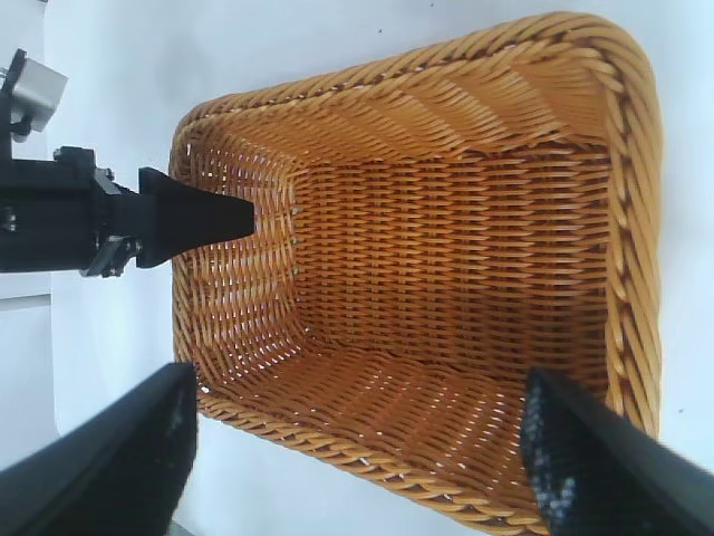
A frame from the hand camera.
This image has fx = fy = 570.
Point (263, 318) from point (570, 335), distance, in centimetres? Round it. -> 21
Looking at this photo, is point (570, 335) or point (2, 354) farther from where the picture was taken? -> point (2, 354)
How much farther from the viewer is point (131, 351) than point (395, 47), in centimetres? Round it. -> 22
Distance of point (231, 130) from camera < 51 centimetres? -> Yes.
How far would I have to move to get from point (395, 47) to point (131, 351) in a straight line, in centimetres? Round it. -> 39
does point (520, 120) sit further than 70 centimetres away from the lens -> No.
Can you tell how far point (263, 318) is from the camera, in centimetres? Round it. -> 40
